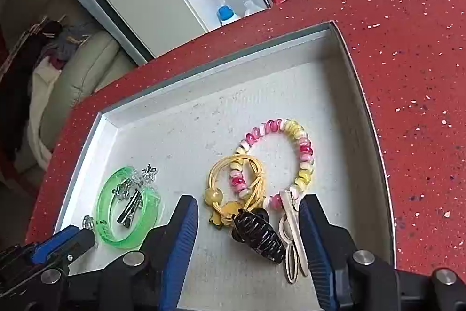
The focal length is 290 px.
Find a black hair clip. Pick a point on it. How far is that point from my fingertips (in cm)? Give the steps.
Where the fingertips would meet: pixel (248, 210), depth: about 12.9 cm
Black hair clip: pixel (253, 228), depth: about 16.2 cm
Ahead = object depth - fingertip depth = 16.2 - 12.9 = 3.3 cm
Right of the fingertips: about 0.3 cm
Down from the fingertips: about 2.1 cm
Total distance = sqrt(ahead^2 + right^2 + down^2) = sqrt(3.3^2 + 0.3^2 + 2.1^2) = 3.9 cm
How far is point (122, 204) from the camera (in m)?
0.257
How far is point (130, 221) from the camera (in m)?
0.233
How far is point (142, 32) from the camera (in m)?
1.016
